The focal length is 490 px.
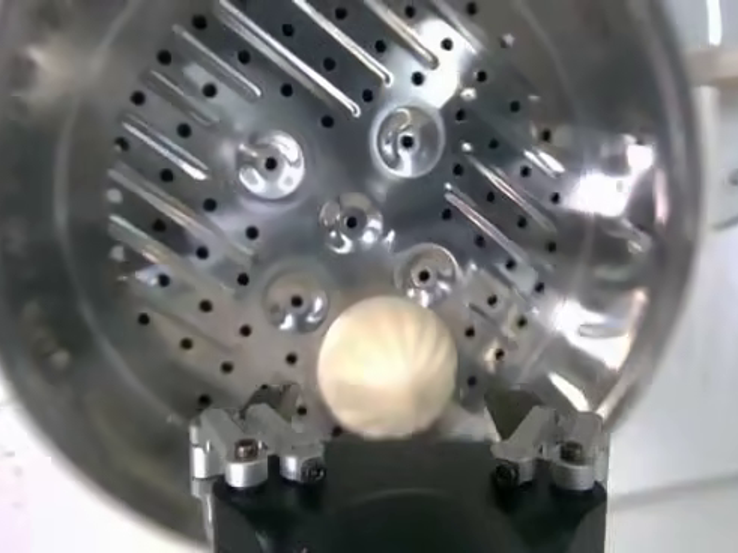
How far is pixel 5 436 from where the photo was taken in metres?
0.404

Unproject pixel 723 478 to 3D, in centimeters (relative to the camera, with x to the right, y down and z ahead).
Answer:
(37.5, 21.3, 51.4)

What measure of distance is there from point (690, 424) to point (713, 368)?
2.68 inches

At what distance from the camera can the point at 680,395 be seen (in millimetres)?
540

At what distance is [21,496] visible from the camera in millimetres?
416

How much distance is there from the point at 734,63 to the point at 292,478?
0.508m

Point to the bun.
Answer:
(388, 365)

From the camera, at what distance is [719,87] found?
46.2 centimetres

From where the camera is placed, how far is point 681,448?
55.5cm

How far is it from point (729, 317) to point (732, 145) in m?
0.185

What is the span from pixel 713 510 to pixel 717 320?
193 millimetres

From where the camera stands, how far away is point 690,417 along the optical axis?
0.549 meters

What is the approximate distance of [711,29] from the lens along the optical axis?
46.0cm

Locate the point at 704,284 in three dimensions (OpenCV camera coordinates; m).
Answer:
(0.355, 0.009, 0.516)

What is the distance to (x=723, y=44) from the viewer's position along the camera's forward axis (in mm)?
465
